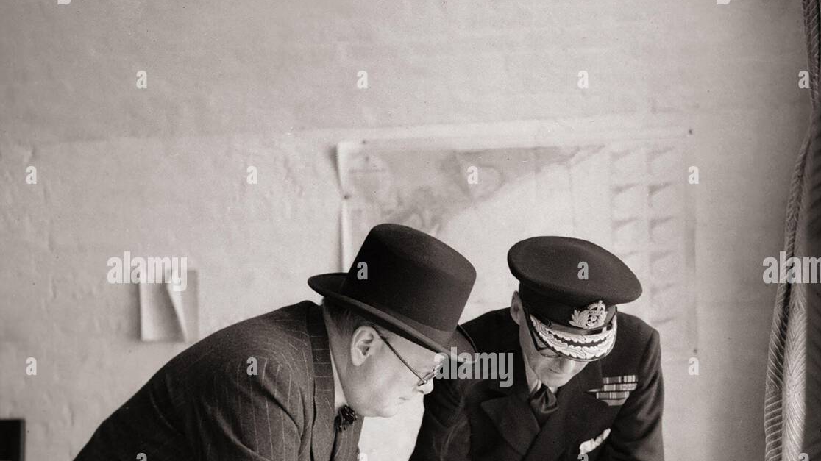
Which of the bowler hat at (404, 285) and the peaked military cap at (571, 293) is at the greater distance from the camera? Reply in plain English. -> That's the peaked military cap.
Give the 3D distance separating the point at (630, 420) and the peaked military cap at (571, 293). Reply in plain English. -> Roughly 1.3 feet in a straight line.
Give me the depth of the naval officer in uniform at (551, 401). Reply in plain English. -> Estimated at 9.4 feet.
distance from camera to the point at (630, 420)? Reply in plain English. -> The point at (630, 420) sits about 9.4 feet away.
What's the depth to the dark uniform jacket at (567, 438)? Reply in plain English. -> 9.5 feet.
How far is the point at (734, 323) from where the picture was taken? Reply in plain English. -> Maybe 12.1 feet.
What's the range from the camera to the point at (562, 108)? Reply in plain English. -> Roughly 12.2 feet.
